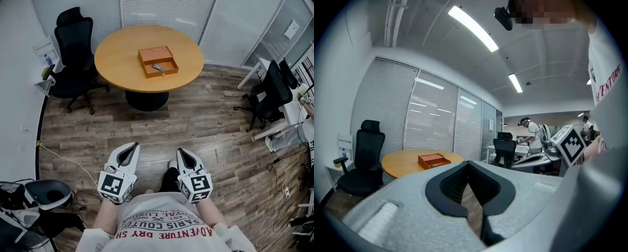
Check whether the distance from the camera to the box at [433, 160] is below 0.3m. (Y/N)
N
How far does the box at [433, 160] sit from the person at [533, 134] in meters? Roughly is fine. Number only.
2.0
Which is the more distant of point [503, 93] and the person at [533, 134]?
point [503, 93]
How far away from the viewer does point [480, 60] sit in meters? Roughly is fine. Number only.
2.0
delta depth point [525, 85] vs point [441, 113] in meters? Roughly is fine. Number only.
1.4
